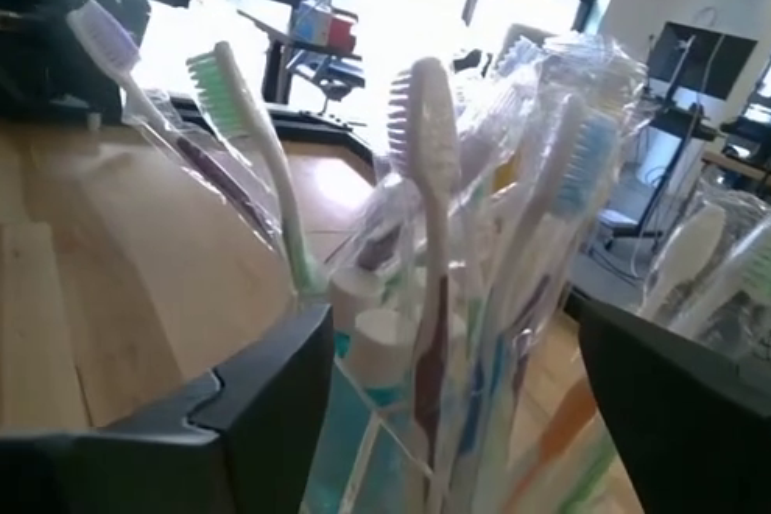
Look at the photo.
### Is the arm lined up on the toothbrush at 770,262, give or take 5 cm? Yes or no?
no

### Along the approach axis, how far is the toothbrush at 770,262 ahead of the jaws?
3.9 cm

